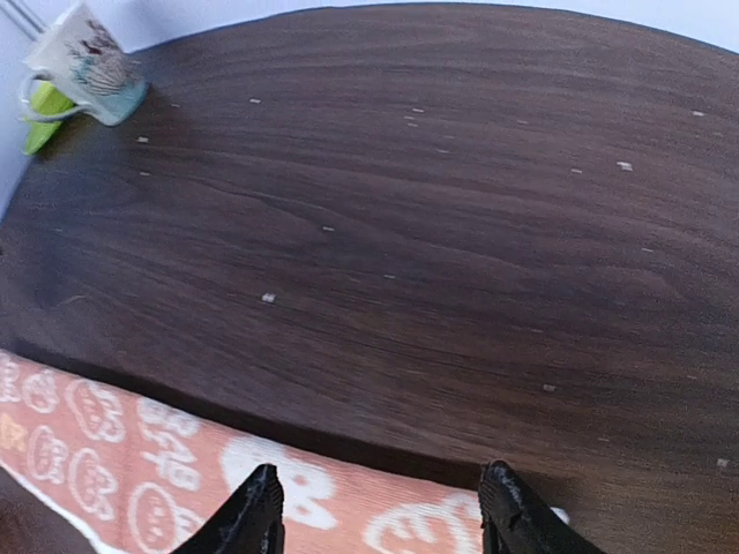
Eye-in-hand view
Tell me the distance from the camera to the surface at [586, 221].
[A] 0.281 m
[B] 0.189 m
B
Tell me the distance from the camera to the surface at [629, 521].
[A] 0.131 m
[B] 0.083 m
A
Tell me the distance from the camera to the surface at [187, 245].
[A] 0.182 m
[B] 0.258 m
B
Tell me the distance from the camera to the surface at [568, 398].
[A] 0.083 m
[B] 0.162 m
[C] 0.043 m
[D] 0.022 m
B
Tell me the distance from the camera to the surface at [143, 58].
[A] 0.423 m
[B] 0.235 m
A
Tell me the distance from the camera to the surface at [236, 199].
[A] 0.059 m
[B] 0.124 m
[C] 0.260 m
C
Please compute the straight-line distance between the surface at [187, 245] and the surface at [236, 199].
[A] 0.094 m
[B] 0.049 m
B
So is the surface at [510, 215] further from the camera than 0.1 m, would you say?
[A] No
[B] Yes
B
